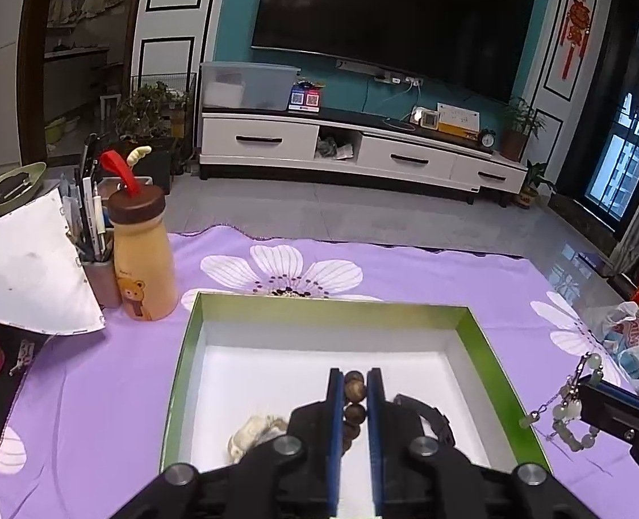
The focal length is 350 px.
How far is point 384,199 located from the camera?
1.915 m

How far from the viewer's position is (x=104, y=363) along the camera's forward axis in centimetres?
29.9

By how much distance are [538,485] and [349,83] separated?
2155 millimetres

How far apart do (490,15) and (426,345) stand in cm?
228.3

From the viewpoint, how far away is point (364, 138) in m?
1.788

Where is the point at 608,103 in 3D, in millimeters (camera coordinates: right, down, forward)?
(2347, -1397, 1946)

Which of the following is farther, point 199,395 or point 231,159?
point 231,159

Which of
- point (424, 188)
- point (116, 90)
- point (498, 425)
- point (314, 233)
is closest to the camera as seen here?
point (498, 425)

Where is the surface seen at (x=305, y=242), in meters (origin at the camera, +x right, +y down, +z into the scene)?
(-0.021, -0.026, 0.543)

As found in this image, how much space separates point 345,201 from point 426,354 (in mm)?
1498

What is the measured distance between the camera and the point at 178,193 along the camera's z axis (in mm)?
1636

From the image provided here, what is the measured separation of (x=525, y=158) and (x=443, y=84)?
90.4cm

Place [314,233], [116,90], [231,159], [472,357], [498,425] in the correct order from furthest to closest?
[116,90], [231,159], [314,233], [472,357], [498,425]

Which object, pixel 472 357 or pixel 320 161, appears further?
pixel 320 161

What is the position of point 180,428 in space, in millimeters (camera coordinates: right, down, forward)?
(-105, 121, 220)

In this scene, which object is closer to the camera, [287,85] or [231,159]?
[287,85]

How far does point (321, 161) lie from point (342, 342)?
1.602 meters

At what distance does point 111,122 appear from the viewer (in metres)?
2.780

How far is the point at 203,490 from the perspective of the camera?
6.5 cm

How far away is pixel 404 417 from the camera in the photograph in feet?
0.283

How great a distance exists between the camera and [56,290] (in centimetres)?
29.8

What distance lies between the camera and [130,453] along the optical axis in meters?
0.229

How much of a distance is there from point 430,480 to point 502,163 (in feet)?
7.691
